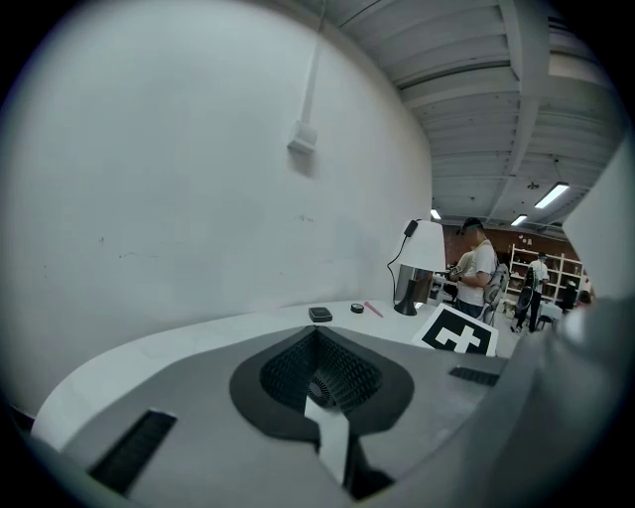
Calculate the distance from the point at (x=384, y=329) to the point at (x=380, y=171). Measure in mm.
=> Around 799 mm
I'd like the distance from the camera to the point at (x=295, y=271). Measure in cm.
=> Around 50.7 cm
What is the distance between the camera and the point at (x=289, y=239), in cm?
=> Around 47.6 cm
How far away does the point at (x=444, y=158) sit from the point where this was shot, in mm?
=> Around 1694 mm
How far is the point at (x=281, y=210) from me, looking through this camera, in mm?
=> Around 443 mm
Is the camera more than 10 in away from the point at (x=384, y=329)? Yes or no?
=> Yes
